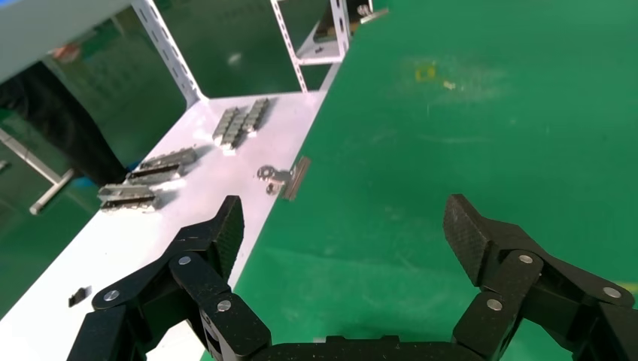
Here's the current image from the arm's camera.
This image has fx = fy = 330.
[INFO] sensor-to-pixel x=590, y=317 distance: 89 mm
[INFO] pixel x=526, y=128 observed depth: 360 mm
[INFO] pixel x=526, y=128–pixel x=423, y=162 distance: 118 mm
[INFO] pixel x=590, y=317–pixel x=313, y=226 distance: 269 mm
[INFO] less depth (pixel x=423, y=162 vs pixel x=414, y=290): pixel x=414, y=290
